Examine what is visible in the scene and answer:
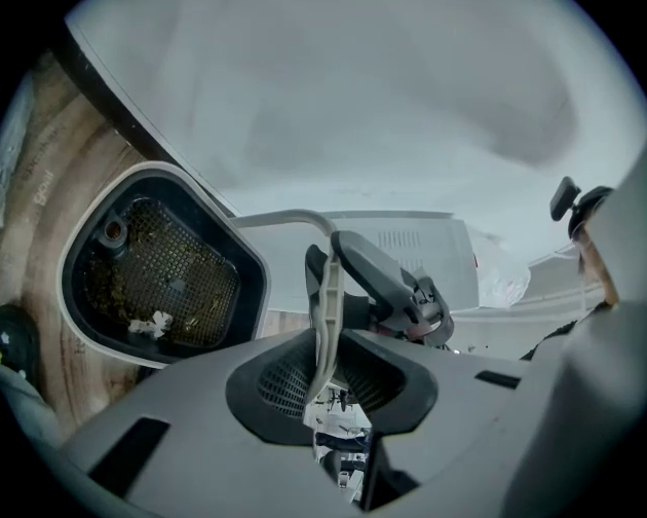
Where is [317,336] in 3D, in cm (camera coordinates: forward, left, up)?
(10.1, 0.4, -5.4)

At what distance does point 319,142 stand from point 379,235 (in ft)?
0.867

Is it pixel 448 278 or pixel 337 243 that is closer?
pixel 337 243

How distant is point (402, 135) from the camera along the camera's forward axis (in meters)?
0.207

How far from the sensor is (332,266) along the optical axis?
0.371ft

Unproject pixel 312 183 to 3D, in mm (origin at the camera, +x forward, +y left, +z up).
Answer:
(340, 25, 176)

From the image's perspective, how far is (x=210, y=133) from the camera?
19.8 centimetres

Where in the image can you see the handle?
[326,302]

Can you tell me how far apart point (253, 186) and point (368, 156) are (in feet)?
0.900

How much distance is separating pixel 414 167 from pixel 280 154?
27.3 centimetres

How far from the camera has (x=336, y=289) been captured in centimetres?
11.1

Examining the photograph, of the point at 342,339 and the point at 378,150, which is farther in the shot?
the point at 378,150

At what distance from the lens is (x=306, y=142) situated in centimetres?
23.9

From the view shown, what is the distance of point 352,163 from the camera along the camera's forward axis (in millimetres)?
281

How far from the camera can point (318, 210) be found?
1.435 feet

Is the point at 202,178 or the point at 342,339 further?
the point at 202,178

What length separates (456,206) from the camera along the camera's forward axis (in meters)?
0.361

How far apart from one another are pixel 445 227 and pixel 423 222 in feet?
0.222
